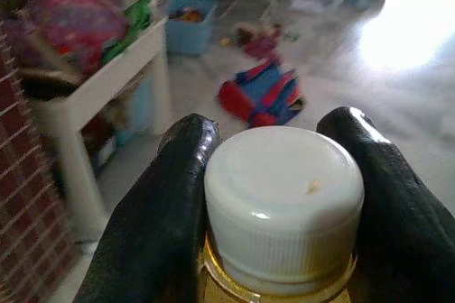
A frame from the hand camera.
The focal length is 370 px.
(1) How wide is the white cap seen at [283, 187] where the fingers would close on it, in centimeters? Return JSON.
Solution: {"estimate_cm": 2.5}
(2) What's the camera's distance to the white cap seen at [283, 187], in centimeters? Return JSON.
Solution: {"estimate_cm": 6.0}
